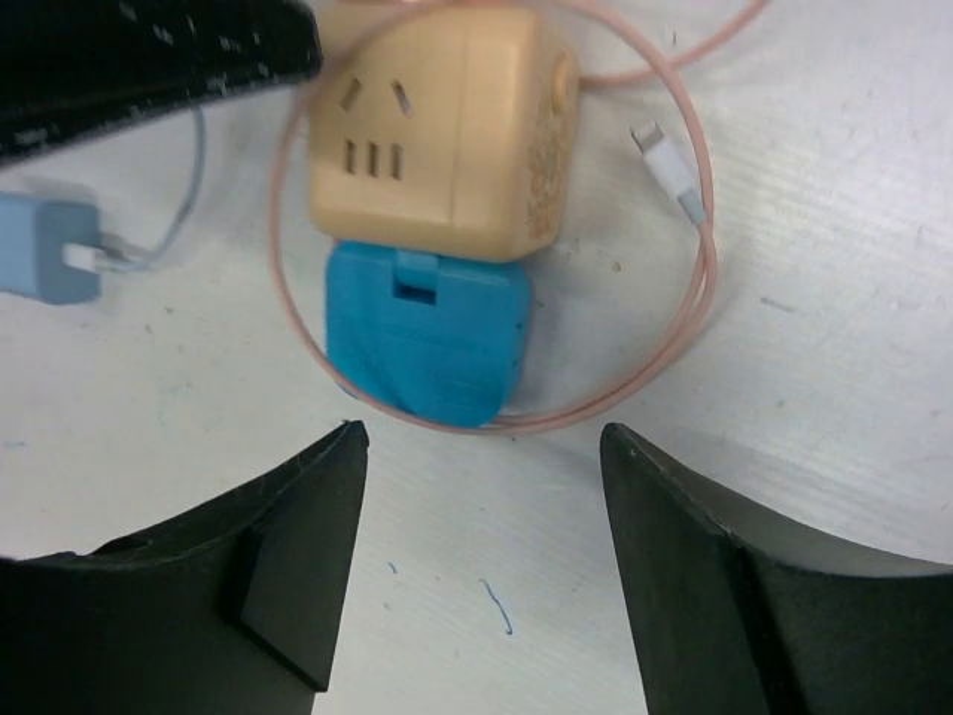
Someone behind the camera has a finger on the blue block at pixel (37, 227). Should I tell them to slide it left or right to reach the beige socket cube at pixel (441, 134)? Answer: Right.
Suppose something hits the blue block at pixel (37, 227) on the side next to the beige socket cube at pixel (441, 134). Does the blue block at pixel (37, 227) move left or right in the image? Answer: Left.
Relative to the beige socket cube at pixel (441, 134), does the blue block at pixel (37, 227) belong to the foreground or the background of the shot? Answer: The background.
